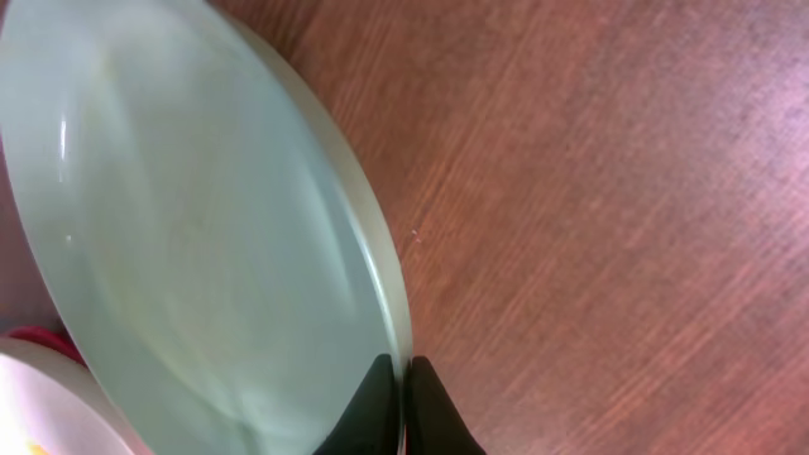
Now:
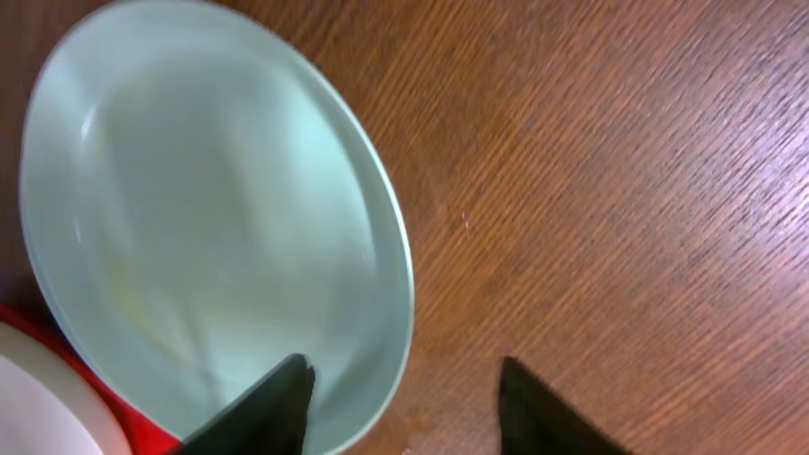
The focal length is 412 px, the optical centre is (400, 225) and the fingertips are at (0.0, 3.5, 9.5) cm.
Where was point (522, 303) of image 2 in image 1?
[476, 309]
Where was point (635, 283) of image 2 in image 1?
[576, 285]
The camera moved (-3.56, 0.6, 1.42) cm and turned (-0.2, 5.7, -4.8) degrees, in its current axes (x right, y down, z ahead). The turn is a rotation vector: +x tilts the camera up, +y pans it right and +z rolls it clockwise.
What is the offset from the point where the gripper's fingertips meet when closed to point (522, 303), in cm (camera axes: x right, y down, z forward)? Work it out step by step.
Same point in image 1: (476, 309)
Lens distortion: small
With the camera's turn undone = (476, 309) rotated by (0.2, -5.7, 4.8) degrees = (427, 311)
Shift in x = 427 − 522 = -95 px
Pixels from centre = 427 − 400 = 27 px
Depth = (focal length × move right − pixels from centre × move ahead) ÷ shift = (412 × (-3.56) − 27 × 1.42) ÷ (-95) = (-1466.72 − 38.34) ÷ (-95) = -1505.06 ÷ (-95) = 15.8 cm
Right of the camera = (x − centre x) × depth ÷ focal length = (522 − 400) × 15.8 ÷ 412 = 4.7 cm
Down from the camera = (y − centre y) × depth ÷ focal length = (303 − 225) × 15.8 ÷ 412 = 3.0 cm
Offset = (right, down, depth) − fingertips = (4.7, 3.0, 15.8) − (0.0, 3.5, 9.5) = (4.7, -0.5, 6.3) cm
Between the fingers? no
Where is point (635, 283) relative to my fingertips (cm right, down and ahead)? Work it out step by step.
Same point in image 1: (576, 285)
Lens distortion: small
With the camera's turn undone = (576, 285) rotated by (0.2, -5.7, 4.8) degrees = (524, 294)
Shift in x = 524 − 635 = -111 px
Pixels from centre = 524 − 400 = 124 px
Depth = (focal length × move right − pixels from centre × move ahead) ÷ shift = (412 × (-3.56) − 124 × 1.42) ÷ (-111) = (-1466.72 − 176.08) ÷ (-111) = -1642.8 ÷ (-111) = 14.8 cm
Right of the camera = (x − centre x) × depth ÷ focal length = (635 − 400) × 14.8 ÷ 412 = 8.4 cm
Down from the camera = (y − centre y) × depth ÷ focal length = (283 − 225) × 14.8 ÷ 412 = 2.1 cm
Offset = (right, down, depth) − fingertips = (8.4, 2.1, 14.8) − (0.0, 3.5, 9.5) = (8.4, -1.4, 5.3) cm
Between the fingers? no
